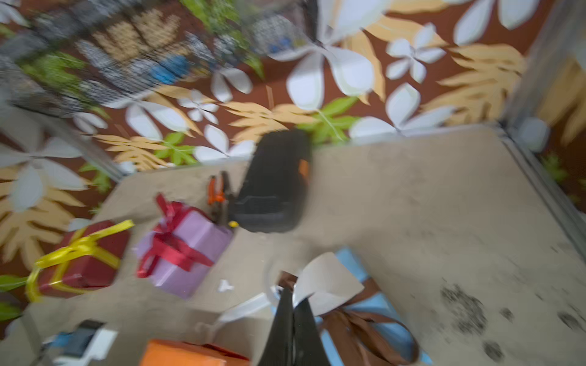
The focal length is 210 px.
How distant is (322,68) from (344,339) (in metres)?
0.442

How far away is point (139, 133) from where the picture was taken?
0.646 m

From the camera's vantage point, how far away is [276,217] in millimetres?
383

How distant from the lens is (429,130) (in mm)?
489

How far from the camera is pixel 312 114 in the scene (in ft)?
1.709

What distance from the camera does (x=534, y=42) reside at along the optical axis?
0.361 m

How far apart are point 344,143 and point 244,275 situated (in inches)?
15.36

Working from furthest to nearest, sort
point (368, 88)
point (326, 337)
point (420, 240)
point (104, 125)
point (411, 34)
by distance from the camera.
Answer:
1. point (104, 125)
2. point (368, 88)
3. point (411, 34)
4. point (420, 240)
5. point (326, 337)

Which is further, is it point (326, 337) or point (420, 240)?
point (420, 240)

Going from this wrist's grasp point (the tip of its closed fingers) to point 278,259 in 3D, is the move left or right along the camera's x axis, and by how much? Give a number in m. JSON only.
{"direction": "left", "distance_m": 0.026}

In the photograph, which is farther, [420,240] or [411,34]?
[411,34]

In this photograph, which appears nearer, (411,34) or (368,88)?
(411,34)

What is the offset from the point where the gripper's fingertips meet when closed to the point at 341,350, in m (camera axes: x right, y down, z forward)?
(0.055, 0.125, 0.134)

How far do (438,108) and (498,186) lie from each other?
199mm

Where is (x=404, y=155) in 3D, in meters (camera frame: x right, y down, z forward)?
(0.253, -0.057, 0.460)

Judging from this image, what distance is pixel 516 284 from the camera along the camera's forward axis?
0.923 feet

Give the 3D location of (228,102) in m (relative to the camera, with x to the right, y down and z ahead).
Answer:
(-0.160, -0.190, 0.524)

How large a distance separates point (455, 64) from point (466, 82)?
0.158 feet

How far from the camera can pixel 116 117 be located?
60.5cm

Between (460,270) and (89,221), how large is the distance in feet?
3.394

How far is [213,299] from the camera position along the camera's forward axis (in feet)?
1.289

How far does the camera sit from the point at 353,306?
248 mm

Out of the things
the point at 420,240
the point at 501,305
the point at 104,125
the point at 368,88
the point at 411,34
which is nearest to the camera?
the point at 501,305

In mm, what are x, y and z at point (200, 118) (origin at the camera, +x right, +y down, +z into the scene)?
(-253, -167, 572)

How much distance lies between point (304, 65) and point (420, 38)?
21.7cm

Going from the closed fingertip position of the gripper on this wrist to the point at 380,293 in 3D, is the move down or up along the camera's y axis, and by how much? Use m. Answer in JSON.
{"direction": "down", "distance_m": 0.077}

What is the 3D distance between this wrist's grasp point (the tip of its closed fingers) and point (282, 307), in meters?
0.018
